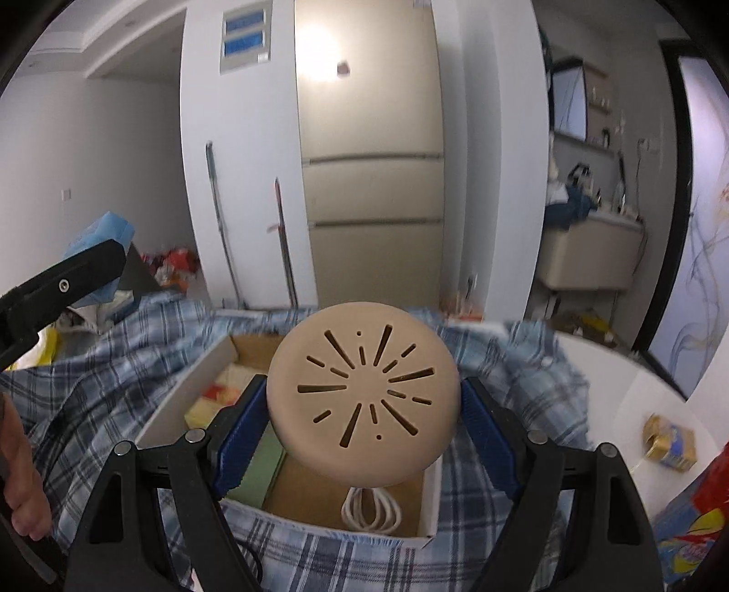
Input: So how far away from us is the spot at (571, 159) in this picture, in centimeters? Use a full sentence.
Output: The estimated depth of the spot at (571, 159) from the camera is 118.9 cm.
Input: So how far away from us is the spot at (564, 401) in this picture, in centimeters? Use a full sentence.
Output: The estimated depth of the spot at (564, 401) from the camera is 19.8 cm.
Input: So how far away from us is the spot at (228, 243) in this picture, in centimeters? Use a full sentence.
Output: The estimated depth of the spot at (228, 243) from the camera is 160.9 cm.
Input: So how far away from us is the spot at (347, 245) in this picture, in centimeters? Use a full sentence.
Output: The estimated depth of the spot at (347, 245) from the camera is 107.3 cm.
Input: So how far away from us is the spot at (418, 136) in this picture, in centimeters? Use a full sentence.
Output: The estimated depth of the spot at (418, 136) from the camera is 85.2 cm.
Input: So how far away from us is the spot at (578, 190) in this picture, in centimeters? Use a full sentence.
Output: The estimated depth of the spot at (578, 190) from the camera is 94.8 cm.
